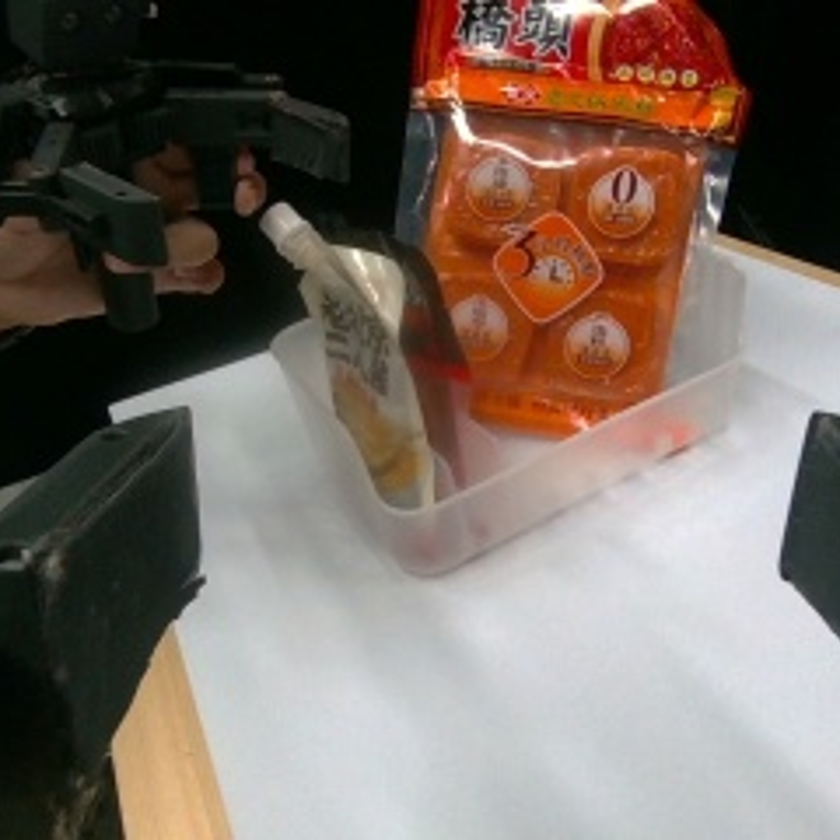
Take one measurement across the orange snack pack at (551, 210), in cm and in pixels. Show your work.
Physical span ~ 17.6 cm
Endpoints: (403, 193), (712, 229)
Apparent span = sqrt((712 - 403)**2 + (229 - 193)**2) = 311 px
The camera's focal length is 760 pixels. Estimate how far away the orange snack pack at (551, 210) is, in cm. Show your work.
Distance from the camera = focal length * physical span / apparent span = 760 * 17.6 / 311 = 43.0 cm
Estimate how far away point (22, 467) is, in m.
1.492
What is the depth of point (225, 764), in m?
0.308
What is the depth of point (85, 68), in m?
0.301
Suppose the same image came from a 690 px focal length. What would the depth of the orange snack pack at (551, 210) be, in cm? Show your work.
Distance from the camera = focal length * physical span / apparent span = 690 * 17.6 / 311 = 39.0 cm
